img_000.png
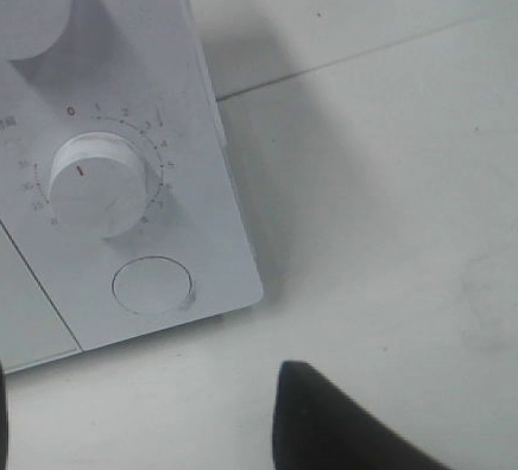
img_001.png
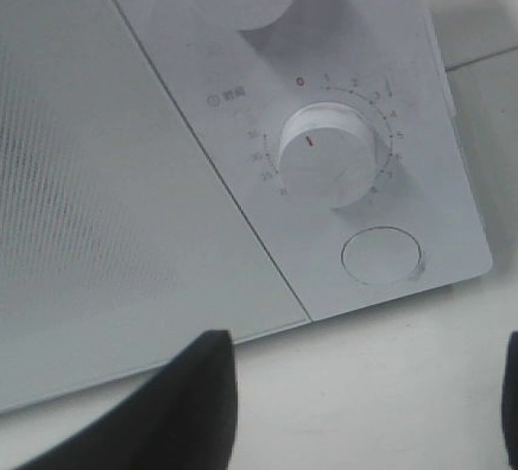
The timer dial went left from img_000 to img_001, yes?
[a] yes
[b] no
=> [b]
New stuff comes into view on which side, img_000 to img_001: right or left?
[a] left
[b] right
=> [a]
